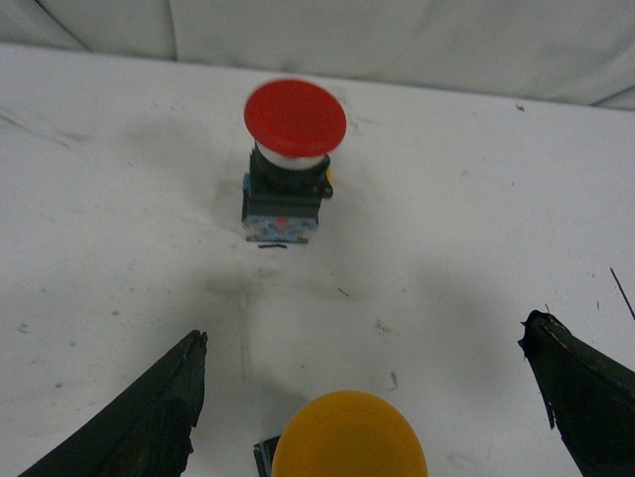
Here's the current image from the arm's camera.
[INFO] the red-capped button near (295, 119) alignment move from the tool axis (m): left 0.016 / up 0.037
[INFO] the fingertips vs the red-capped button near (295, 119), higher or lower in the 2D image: lower
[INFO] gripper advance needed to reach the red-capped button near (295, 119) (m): 0.071
